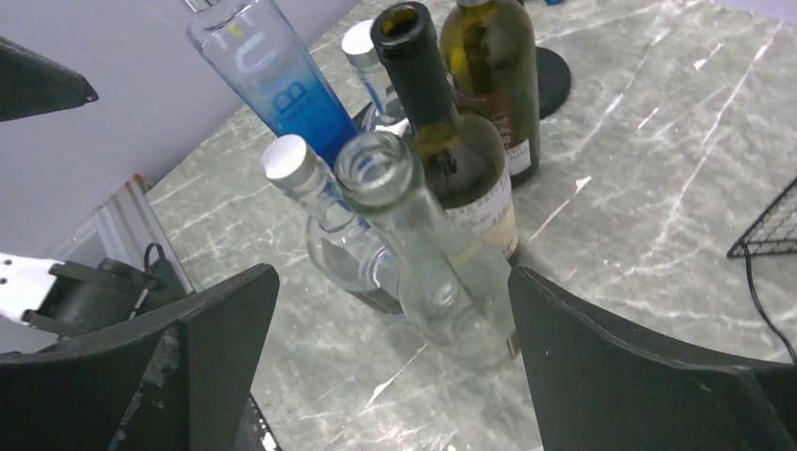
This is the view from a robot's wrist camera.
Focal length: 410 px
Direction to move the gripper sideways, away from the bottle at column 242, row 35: right.
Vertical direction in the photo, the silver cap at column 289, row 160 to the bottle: up.
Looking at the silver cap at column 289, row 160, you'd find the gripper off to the right in this shot.
